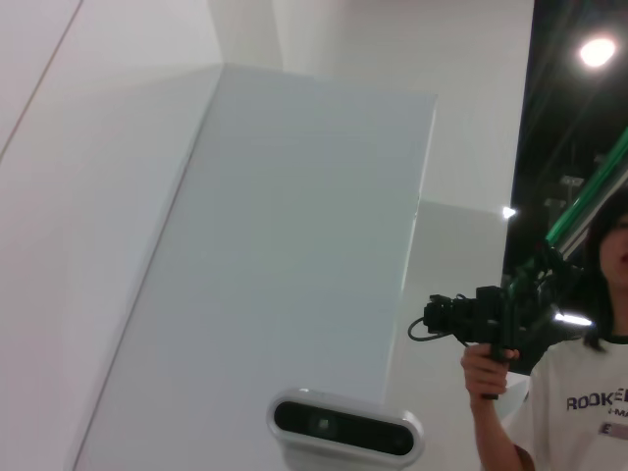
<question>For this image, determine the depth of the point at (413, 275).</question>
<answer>It's roughly 1972 mm from the lens.</answer>
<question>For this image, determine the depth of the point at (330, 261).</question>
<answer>It's roughly 902 mm from the lens.</answer>
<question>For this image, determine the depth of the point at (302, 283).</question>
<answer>It's roughly 888 mm from the lens.</answer>
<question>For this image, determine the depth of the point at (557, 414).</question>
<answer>It's roughly 1114 mm from the lens.</answer>
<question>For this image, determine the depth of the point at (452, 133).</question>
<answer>It's roughly 2194 mm from the lens.</answer>
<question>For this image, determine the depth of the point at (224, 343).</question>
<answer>It's roughly 852 mm from the lens.</answer>
